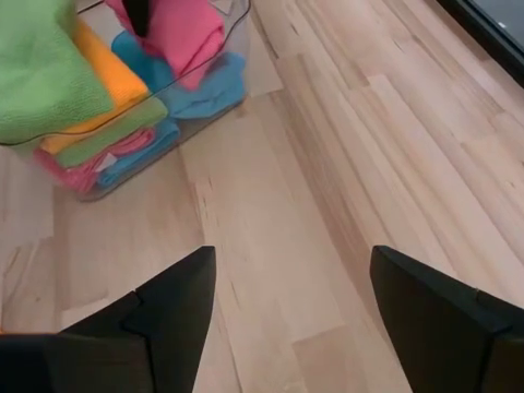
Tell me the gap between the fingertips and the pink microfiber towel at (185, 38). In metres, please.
0.297

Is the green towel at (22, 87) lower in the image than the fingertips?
no

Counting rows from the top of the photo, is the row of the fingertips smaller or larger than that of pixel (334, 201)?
larger

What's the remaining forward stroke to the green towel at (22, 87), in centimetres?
17.2

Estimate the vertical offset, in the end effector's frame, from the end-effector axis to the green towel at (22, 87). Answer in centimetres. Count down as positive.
-4.1

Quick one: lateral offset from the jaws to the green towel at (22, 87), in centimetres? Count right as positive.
-18.8

